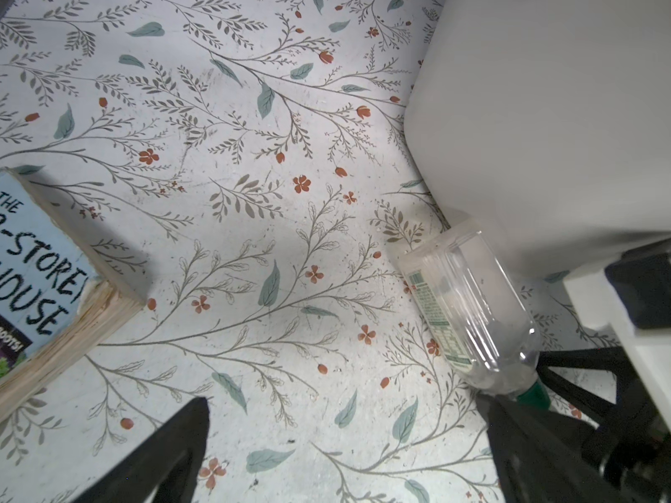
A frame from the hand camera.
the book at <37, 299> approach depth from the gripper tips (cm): 7.8
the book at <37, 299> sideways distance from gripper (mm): left by 181
